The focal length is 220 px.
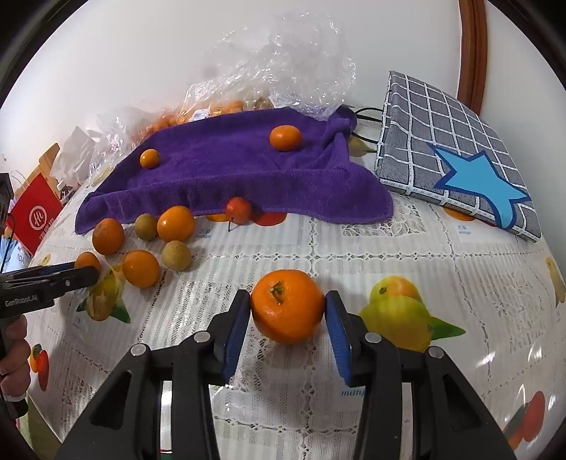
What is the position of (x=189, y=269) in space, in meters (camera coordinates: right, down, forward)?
(-0.079, 0.023, 0.165)

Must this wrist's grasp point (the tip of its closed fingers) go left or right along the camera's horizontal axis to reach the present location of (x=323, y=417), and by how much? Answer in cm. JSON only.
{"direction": "right", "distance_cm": 1.9}

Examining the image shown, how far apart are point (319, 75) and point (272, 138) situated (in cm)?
15.2

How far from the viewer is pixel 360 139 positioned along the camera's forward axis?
29.4 cm

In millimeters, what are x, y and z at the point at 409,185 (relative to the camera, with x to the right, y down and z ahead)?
(119, -53, 183)

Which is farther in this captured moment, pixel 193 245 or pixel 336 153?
pixel 336 153

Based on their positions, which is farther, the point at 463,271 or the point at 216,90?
the point at 216,90

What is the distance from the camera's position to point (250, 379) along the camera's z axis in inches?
4.20

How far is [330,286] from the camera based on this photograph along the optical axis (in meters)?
0.145

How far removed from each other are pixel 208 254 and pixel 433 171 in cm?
24.1

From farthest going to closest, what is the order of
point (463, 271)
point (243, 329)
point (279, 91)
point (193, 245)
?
point (279, 91)
point (193, 245)
point (463, 271)
point (243, 329)

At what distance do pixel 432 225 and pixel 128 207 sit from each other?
31.8 cm

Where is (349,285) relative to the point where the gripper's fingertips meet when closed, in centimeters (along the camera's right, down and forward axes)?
(4.2, -0.6, 1.4)

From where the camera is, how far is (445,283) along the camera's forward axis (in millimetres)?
132

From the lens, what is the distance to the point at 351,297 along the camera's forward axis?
138 millimetres

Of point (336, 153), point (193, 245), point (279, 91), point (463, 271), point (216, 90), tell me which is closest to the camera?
point (463, 271)

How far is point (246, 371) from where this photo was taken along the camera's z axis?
110 millimetres

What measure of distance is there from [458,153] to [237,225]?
0.301 metres

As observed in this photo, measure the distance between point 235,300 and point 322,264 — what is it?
2.99 inches

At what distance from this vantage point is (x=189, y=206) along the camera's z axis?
0.198 m

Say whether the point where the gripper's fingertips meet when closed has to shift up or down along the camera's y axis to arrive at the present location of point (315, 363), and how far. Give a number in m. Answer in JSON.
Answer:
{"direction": "down", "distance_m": 0.034}

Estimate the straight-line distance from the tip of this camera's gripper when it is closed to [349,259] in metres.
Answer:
0.057

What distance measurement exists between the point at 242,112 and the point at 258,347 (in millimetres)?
342

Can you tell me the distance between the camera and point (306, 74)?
289mm

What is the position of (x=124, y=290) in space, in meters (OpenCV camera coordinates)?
(-0.146, 0.045, 0.153)

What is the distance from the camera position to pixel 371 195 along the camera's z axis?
17.0 centimetres

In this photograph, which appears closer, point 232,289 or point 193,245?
point 232,289
